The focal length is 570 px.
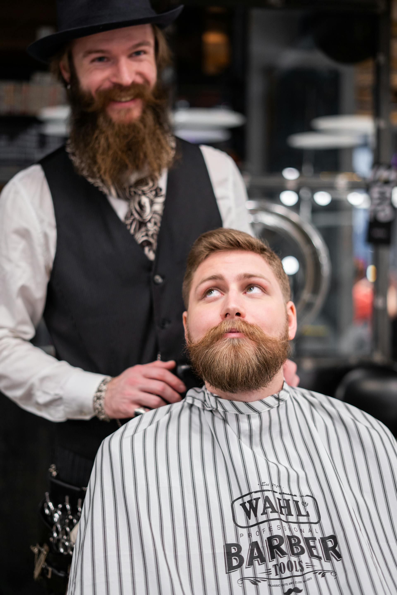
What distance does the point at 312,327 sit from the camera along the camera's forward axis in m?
4.69

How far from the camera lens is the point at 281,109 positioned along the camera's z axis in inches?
179

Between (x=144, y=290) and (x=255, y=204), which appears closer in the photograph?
(x=144, y=290)

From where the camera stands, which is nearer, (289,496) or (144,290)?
(289,496)

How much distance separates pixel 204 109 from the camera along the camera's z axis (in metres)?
4.53

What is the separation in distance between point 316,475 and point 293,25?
3.55 metres

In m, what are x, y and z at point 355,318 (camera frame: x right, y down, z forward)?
(1.19, 0.16, 4.36)

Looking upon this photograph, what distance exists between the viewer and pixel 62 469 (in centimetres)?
178

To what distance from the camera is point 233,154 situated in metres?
4.71

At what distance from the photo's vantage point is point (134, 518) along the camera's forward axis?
4.20 ft

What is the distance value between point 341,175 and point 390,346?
3.48 feet

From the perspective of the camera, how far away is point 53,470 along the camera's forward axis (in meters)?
1.82

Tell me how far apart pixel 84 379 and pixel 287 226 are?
94.9 inches

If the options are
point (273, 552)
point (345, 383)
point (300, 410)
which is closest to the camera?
point (273, 552)

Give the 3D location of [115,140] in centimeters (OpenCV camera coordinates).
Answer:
(-25, -48, 176)

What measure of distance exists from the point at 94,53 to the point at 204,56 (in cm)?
321

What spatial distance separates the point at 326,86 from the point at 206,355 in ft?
11.4

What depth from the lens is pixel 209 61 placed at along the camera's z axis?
4660mm

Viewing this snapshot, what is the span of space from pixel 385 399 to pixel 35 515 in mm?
1752

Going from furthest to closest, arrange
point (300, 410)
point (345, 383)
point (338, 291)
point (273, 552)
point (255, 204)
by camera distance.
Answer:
point (338, 291) > point (255, 204) > point (345, 383) > point (300, 410) > point (273, 552)

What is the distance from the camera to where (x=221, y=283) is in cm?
145

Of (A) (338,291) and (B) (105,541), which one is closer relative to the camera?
(B) (105,541)

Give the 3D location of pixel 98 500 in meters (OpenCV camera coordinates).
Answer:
(-0.23, 0.46, 1.31)
